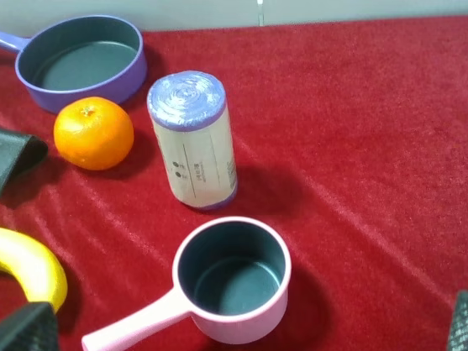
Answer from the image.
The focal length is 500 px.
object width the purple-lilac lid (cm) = 6
